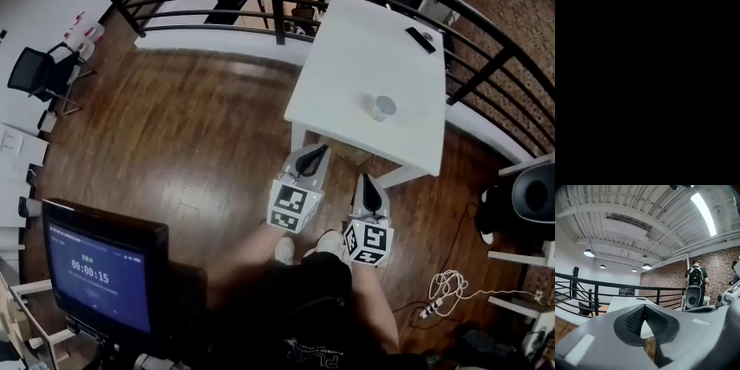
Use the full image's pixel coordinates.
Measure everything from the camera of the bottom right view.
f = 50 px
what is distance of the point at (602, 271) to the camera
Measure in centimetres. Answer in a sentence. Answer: The range from the camera to the point at (602, 271) is 447.0 cm.
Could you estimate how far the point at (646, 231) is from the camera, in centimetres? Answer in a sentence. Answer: The depth of the point at (646, 231) is 148.4 cm.
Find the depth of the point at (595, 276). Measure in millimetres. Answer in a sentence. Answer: The point at (595, 276) lies at roughly 4128 mm from the camera.
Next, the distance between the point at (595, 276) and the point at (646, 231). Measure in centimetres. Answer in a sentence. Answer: Taking depth into account, the point at (595, 276) and the point at (646, 231) are 595.8 cm apart.
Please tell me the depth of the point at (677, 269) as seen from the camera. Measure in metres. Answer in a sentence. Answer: The depth of the point at (677, 269) is 2.761 m.
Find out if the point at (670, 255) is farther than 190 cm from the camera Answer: yes
